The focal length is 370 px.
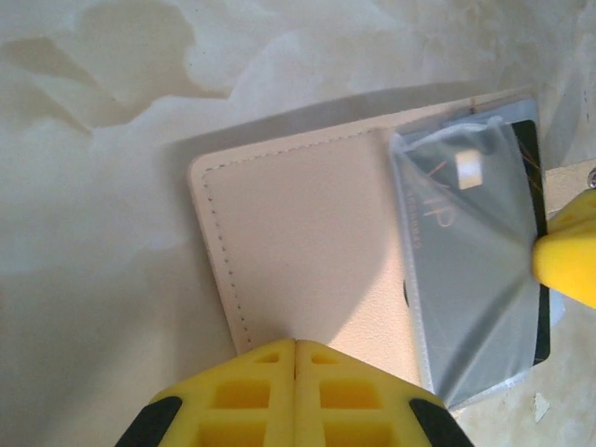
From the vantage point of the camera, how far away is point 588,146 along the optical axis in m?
0.229

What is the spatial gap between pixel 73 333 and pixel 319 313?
2.26 inches

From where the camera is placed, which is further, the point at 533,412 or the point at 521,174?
the point at 533,412

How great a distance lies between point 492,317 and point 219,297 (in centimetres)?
8.9

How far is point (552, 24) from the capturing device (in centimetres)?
21.2

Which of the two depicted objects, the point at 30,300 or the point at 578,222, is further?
the point at 578,222

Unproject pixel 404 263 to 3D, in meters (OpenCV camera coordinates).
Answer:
(0.031, 0.012, 0.109)

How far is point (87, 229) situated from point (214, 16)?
0.062m

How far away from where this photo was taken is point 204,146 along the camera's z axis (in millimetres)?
90

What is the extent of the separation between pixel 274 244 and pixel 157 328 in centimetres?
3.4

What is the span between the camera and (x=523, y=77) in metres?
0.188

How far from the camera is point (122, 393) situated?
7.6 centimetres

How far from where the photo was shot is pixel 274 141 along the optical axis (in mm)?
94

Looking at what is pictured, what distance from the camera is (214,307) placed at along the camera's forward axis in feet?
0.290

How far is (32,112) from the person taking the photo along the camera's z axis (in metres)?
0.071

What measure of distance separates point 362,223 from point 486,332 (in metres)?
0.058

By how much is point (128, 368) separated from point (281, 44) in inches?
3.65

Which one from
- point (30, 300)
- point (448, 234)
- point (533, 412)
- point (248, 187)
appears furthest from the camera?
point (533, 412)

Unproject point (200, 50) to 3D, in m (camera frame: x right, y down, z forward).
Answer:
(-0.024, -0.043, 0.092)

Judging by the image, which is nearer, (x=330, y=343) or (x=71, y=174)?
(x=71, y=174)

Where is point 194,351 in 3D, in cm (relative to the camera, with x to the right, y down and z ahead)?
(-2.4, 3.0, 8.5)

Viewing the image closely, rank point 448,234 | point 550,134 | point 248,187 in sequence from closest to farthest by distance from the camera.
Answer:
1. point 248,187
2. point 448,234
3. point 550,134

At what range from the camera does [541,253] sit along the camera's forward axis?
0.397ft
